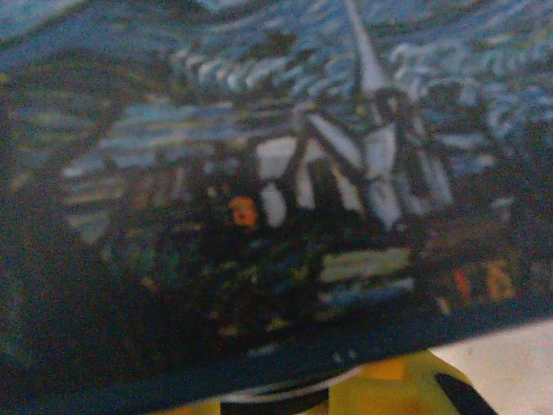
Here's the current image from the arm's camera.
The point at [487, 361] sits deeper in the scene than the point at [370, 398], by 4.3 cm.
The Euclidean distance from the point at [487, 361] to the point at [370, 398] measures 6.6 cm.
